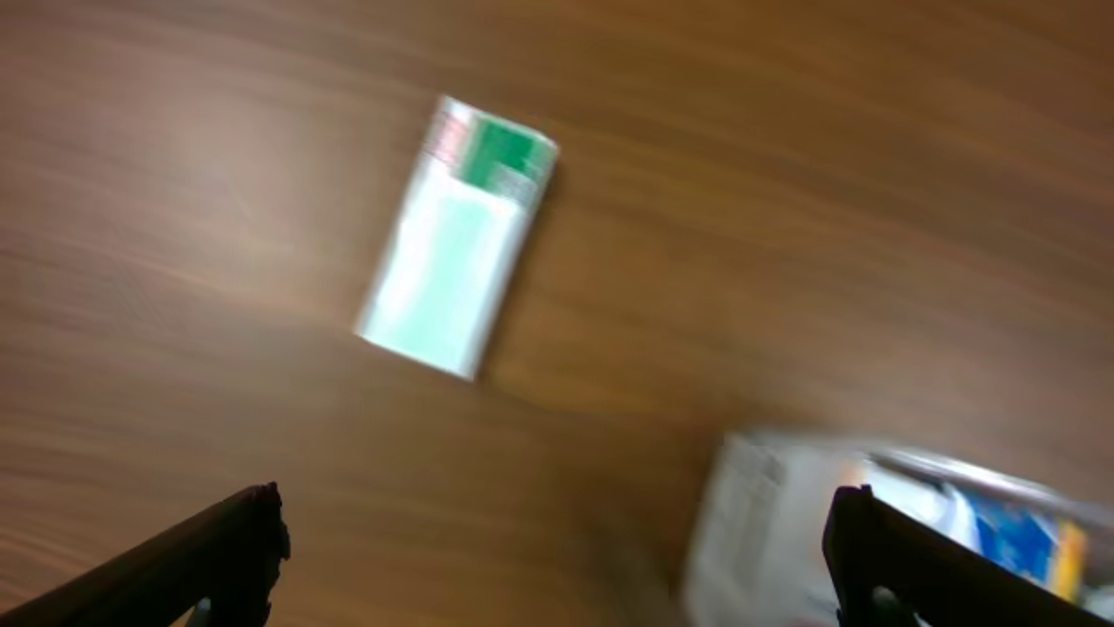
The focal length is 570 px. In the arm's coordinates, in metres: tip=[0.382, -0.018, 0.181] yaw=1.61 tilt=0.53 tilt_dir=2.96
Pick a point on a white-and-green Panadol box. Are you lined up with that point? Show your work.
White-and-green Panadol box: at (484, 159)
Going straight down, the gripper lands at: (506, 404)
Offset right in the picture ≈ -0.012 m
Offset up in the picture ≈ 0.116 m
Picture right, in the arm's axes = (cos(yaw), sin(yaw)) = (cos(1.61), sin(1.61)) = (-0.039, 0.999)
Picture up, in the arm's axes = (-sin(yaw), cos(yaw)) = (-0.999, -0.039)
Move = offset right × picture right + offset up × picture up = -0.012 × (-0.039, 0.999) + 0.116 × (-0.999, -0.039) = (-0.115, -0.017) m
Target = tip + move = (0.382, -0.018) + (-0.115, -0.017) = (0.267, -0.035) m
Distance to move = √((-0.115)² + (-0.017)²) = 0.116 m
Lined up (within 0.02 m)? 0.116 ≥ 0.02, so no
